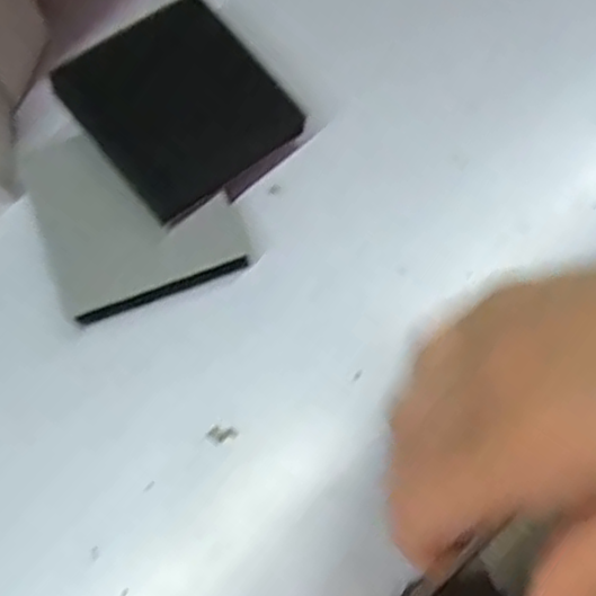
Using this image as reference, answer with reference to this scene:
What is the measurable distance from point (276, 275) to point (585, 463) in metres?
0.136

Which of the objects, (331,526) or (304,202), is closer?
(331,526)

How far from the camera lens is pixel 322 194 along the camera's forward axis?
30.3 cm

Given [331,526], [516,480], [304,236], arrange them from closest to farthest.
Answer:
1. [516,480]
2. [331,526]
3. [304,236]

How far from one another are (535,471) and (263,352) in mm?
117

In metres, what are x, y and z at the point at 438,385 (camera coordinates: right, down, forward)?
(0.037, 0.023, 0.211)

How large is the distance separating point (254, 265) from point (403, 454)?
10.6cm

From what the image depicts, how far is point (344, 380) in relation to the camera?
0.283 metres

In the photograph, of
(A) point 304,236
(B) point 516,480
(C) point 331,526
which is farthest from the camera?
(A) point 304,236

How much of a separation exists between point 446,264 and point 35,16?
178 millimetres

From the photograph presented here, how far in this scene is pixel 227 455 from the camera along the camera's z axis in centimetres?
27.7

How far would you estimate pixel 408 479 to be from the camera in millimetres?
209

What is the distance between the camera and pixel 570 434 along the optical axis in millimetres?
191

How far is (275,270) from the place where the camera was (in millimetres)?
293

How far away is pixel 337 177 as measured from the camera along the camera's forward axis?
30.5 cm

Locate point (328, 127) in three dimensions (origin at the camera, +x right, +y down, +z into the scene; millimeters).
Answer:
(11, -64, 305)

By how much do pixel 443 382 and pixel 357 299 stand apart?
3.37 inches

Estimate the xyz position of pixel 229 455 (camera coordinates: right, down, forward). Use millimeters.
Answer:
(-23, 54, 276)

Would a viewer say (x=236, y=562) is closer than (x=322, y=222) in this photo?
Yes

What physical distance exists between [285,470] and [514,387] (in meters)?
0.100

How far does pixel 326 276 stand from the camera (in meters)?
0.295

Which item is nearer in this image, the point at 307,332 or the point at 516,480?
the point at 516,480

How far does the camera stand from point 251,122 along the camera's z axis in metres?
0.290
